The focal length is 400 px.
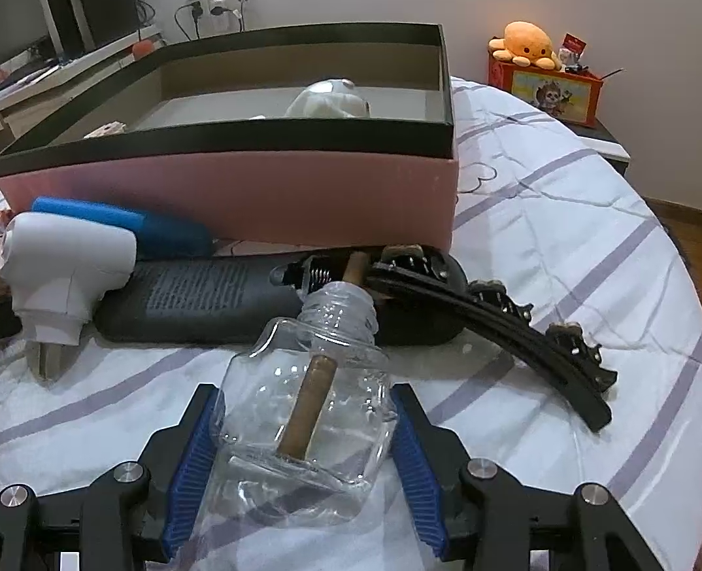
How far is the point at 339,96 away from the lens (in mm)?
164

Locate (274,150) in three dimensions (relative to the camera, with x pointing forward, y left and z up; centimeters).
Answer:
(14.3, 2.7, 5.1)

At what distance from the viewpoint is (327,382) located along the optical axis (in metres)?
0.103

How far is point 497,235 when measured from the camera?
16.9cm

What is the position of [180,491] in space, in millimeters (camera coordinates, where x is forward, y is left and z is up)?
(67, 33, -41)

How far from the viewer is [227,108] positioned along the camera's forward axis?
0.299m

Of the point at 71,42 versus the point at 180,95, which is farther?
the point at 71,42

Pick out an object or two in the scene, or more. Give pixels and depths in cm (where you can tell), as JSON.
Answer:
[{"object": "black hair clip", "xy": [506, 330], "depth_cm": 11.5}, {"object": "clear glass bottle", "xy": [310, 409]}]

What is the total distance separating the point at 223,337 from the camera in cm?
13.3

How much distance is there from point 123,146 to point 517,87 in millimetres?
1083

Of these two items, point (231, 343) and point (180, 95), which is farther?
point (180, 95)

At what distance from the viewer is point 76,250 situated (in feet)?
0.414

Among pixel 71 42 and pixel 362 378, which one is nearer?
pixel 362 378

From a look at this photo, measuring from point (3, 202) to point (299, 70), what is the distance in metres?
0.283

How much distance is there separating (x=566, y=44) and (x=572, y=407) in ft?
4.322

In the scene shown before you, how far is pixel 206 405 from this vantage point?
97 millimetres

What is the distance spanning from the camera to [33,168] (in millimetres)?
169

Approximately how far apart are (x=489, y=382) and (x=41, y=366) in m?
0.172
